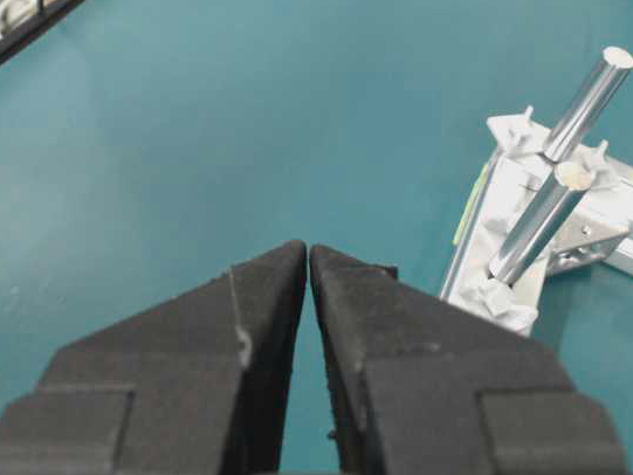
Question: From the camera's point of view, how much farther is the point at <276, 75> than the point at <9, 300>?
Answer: 103 mm.

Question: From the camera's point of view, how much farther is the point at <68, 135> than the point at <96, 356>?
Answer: 214 mm.

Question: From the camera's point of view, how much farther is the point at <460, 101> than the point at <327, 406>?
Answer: 119 mm.

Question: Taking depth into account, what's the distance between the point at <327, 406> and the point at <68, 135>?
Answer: 146 mm.

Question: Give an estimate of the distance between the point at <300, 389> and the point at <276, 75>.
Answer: 159 mm.

